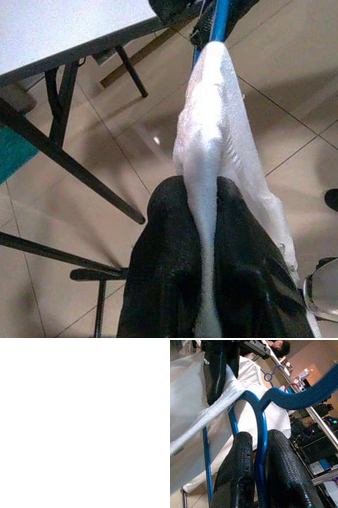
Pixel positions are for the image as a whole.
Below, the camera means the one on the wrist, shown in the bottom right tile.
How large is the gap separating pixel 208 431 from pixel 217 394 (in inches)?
2.14

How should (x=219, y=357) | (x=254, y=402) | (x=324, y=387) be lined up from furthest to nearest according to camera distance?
(x=219, y=357) > (x=254, y=402) > (x=324, y=387)

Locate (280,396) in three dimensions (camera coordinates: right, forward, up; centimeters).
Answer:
(1.2, 6.5, 1.2)

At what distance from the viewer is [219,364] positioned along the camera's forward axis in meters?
0.137

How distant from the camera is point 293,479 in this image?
0.187 ft

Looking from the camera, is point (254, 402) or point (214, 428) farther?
point (214, 428)

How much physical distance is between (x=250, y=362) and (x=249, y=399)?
2.210 feet

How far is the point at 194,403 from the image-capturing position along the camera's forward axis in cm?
16.5

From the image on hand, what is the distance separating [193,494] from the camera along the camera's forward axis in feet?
2.903

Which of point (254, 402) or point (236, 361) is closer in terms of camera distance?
point (254, 402)

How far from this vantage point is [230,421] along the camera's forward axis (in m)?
0.127

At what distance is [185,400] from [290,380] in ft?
1.840

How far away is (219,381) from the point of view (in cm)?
13.6

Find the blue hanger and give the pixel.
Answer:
(260, 445)

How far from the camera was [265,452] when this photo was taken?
0.252 feet

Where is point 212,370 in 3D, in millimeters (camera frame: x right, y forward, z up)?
(-41, 137, 53)

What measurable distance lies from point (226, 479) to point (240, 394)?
0.240 feet

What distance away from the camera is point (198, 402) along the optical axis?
165 millimetres
